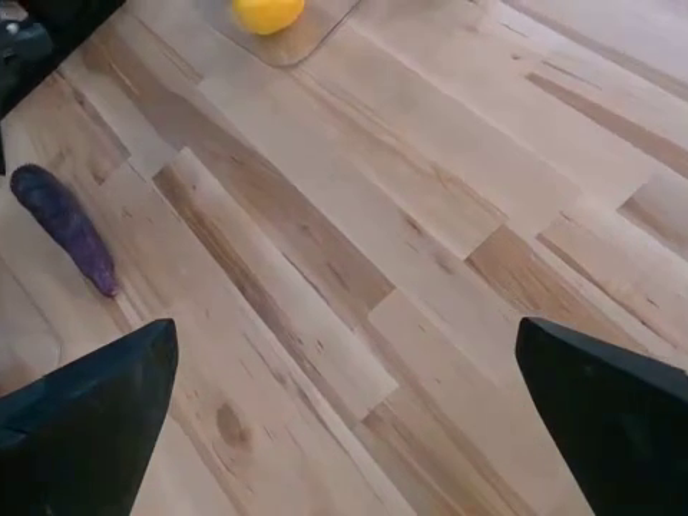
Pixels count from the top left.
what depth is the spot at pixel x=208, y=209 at 387 millimeters
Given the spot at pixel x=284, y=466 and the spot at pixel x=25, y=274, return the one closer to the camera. the spot at pixel x=284, y=466
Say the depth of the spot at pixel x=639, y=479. 77 millimeters
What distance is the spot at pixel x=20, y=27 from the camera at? 321 millimeters
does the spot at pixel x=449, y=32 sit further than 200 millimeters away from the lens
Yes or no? yes
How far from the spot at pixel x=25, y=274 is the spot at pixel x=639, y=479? 483 millimeters
